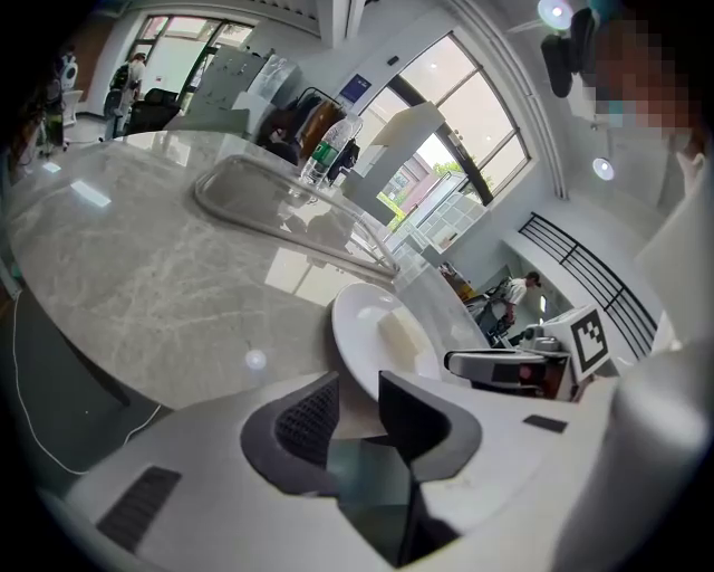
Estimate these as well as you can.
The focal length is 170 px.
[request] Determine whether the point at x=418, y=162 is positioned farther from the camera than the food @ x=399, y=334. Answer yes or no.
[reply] yes
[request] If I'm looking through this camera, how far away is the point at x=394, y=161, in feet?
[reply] 4.9 ft
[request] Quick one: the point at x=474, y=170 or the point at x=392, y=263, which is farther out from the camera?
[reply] the point at x=474, y=170
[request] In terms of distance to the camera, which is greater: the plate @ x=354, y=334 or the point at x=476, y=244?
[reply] the point at x=476, y=244
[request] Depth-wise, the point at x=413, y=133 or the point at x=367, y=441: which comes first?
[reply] the point at x=367, y=441
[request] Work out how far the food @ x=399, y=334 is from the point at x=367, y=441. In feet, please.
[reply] 0.3 ft
